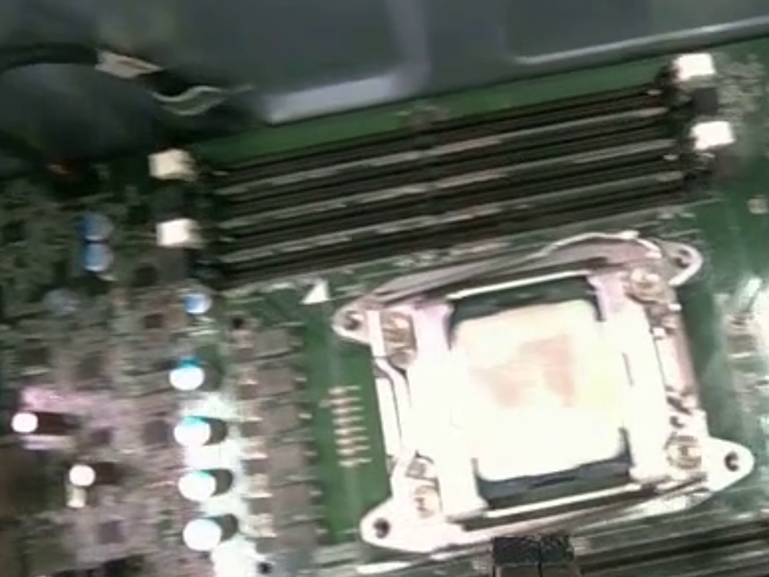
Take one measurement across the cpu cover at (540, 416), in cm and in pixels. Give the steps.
Actual span: about 7.2 cm
Endpoints: (510, 255), (560, 521)
Span in pixels = sqrt((560 - 510)^2 + (521 - 255)^2) = 271 px
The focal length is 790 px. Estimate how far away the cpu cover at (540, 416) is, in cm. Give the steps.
Distance from the camera = focal length * actual span / span in pixels = 790 * 7.2 / 271 = 21.0 cm
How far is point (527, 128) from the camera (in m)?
0.23
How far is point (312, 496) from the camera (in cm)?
20.6
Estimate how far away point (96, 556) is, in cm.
20.8
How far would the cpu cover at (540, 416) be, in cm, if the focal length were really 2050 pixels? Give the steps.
Distance from the camera = focal length * actual span / span in pixels = 2050 * 7.2 / 271 = 54.5 cm
